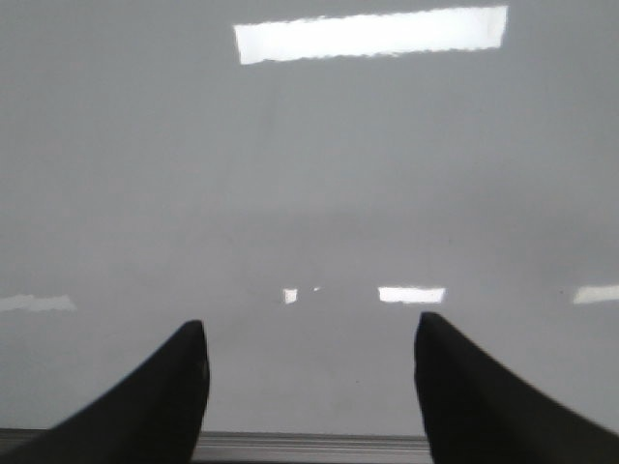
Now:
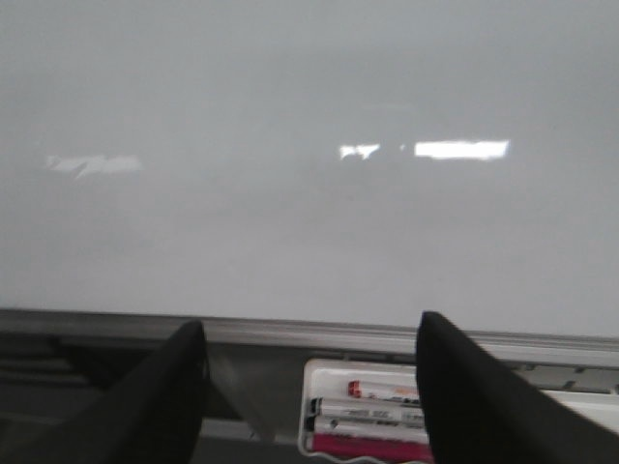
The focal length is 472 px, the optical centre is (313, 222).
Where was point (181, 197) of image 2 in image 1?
[113, 299]
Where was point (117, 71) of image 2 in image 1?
[69, 182]
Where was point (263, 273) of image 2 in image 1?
hidden
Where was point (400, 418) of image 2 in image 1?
out of view
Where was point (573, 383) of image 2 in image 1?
out of view
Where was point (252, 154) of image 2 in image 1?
[187, 258]
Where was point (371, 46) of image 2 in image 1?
[294, 172]
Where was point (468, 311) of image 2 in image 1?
[384, 413]
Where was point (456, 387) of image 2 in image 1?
on the gripper
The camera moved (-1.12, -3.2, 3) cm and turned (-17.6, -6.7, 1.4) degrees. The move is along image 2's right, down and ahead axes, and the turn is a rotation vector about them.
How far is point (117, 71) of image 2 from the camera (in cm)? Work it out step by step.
Match in image 1: (69, 182)
Lens distortion: small
Without the rotation = (69, 182) rotated by (17.6, 6.7, -1.4) degrees = (118, 39)
Disparity in y = 39 - 71 = -32 px
Pixels from centre = 39 - 222 = -183 px
Depth = (focal length * move down - pixels from centre * move ahead) / disparity = (472 * (-3.2) - (-183) * 3) / (-32) = (-1510.4 - (-549)) / (-32) = -961.4 / (-32) = 30.0 cm
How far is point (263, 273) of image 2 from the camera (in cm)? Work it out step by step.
Match in image 1: hidden, so can't triangulate
Depth ~ 31.9 cm
